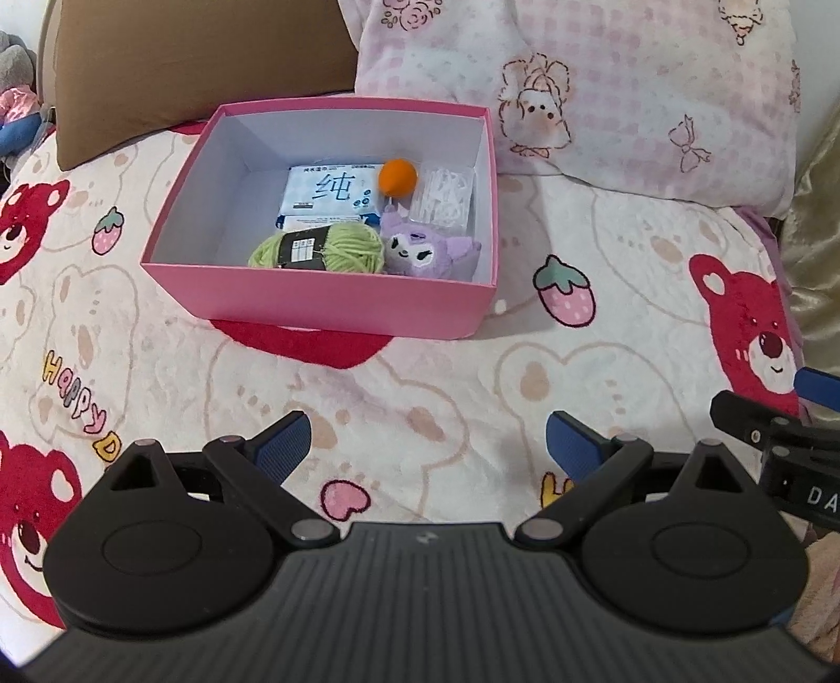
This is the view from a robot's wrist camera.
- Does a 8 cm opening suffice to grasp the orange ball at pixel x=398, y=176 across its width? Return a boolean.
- True
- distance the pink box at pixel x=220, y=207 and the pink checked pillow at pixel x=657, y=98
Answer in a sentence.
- The straight-line distance between the pink box at pixel x=220, y=207 and the pink checked pillow at pixel x=657, y=98 is 52.3 cm.
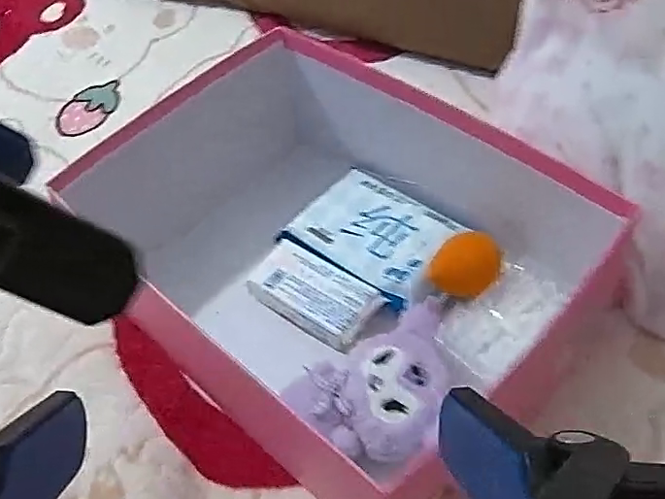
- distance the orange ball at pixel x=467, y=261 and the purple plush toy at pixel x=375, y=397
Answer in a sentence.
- The straight-line distance between the orange ball at pixel x=467, y=261 and the purple plush toy at pixel x=375, y=397 is 10.2 cm.
